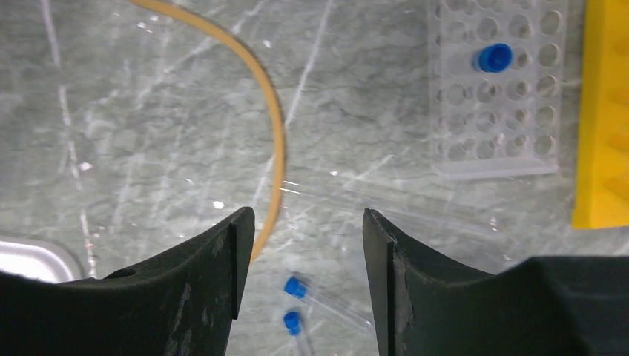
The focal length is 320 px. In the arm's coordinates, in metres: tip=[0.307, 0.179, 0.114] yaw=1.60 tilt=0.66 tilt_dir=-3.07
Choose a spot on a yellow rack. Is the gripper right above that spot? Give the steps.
Yellow rack: at (601, 202)
Where the gripper would land: (318, 172)
Gap right in the picture: about 0.214 m
Gap up in the picture: about -0.019 m
Picture right, in the arm's axes = (cos(yaw), sin(yaw)) = (cos(1.60), sin(1.60)) = (-0.029, 1.000)
Picture up, in the arm's axes = (-sin(yaw), cos(yaw)) = (-1.000, -0.029)
Move = gap right * picture right + gap up * picture up = 0.214 * (-0.029, 1.000) + (-0.019) * (-1.000, -0.029) = (0.013, 0.215) m
Goal = tip + move = (0.307, 0.179) + (0.013, 0.215) = (0.320, 0.394) m
Length of the move = sqrt(0.013^2 + 0.215^2) = 0.215 m
Lined up (within 0.02 m)? 0.215 >= 0.02, so no
